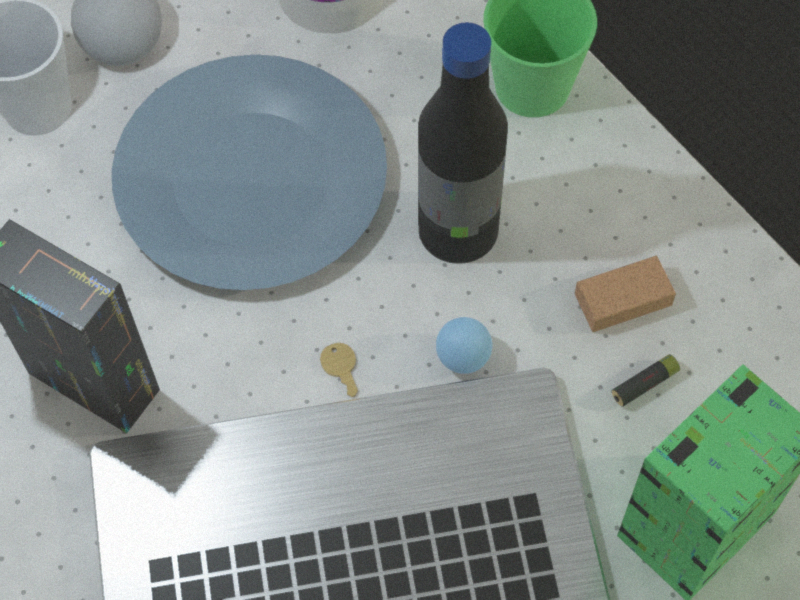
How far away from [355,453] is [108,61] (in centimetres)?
37.1

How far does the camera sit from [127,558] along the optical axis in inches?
40.53

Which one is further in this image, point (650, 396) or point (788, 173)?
point (788, 173)

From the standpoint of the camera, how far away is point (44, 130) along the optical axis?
3.905 ft

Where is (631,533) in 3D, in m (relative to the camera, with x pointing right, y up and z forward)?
(0.152, -0.153, 1.019)

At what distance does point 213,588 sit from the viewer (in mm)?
1019

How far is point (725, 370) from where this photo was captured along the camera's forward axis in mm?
1099

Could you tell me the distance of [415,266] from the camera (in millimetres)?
1140

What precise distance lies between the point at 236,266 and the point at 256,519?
194 mm

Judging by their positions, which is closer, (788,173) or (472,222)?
(472,222)

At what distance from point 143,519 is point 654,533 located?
1.112ft

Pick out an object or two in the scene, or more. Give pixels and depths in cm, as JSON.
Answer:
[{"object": "key", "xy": [340, 364], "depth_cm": 110.1}, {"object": "battery", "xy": [646, 380], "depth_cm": 108.1}]

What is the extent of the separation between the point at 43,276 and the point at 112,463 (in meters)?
0.167

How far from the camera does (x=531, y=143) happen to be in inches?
46.73

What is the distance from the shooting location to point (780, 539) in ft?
3.421

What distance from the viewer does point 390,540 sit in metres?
1.032

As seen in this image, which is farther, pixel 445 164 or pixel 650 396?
pixel 650 396

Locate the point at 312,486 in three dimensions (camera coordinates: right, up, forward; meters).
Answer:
(-0.059, -0.126, 1.051)
